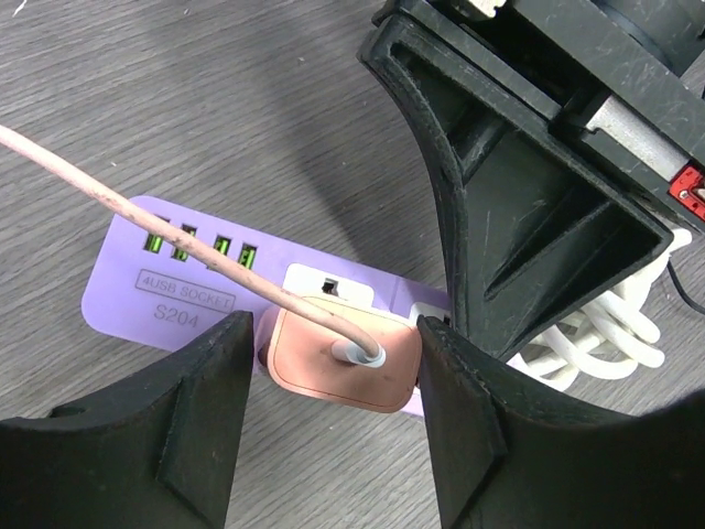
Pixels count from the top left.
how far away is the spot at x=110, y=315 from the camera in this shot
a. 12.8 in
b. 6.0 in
b
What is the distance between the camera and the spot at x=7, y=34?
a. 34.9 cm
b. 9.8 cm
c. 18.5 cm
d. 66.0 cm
c
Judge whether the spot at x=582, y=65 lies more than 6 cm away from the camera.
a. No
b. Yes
b
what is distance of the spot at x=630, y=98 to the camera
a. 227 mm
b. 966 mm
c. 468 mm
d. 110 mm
d
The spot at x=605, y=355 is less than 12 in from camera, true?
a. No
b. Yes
b
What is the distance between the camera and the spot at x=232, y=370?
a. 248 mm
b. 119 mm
b
